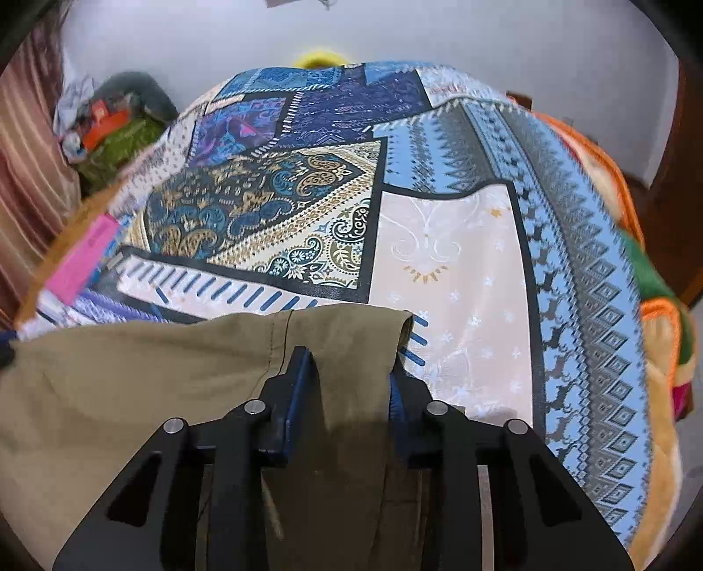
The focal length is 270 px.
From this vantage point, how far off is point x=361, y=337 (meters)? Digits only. 0.111
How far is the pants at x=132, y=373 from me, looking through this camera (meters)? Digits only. 0.109
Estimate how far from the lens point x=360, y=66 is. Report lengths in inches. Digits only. 16.3
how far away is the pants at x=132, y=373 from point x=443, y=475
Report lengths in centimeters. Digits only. 15.1
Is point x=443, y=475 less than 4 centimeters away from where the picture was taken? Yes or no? no
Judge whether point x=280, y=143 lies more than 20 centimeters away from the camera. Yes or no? yes
